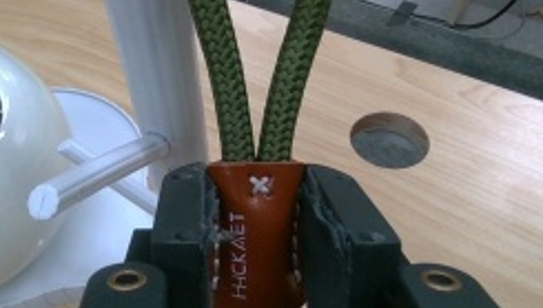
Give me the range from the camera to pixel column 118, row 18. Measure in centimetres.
10.8 cm
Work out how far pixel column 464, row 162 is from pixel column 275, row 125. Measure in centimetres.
24.2 cm
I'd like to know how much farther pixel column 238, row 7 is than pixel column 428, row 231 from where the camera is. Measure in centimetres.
14.2 cm
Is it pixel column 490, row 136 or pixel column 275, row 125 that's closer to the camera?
pixel column 275, row 125
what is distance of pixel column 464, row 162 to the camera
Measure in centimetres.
31.1 cm
